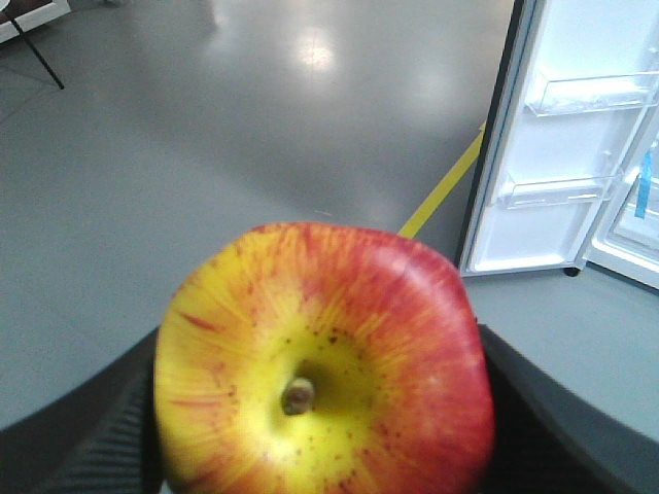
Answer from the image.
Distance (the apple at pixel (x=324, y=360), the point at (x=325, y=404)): 0.3 inches.
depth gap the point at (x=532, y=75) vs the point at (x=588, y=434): 38.0 inches.
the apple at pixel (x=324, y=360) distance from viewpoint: 3.8 inches.
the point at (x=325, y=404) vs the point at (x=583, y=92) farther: The point at (x=583, y=92).
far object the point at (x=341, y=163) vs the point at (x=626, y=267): The point at (x=341, y=163).
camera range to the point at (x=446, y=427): 3.5 inches.
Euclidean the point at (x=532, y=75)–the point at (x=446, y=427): 42.8 inches.
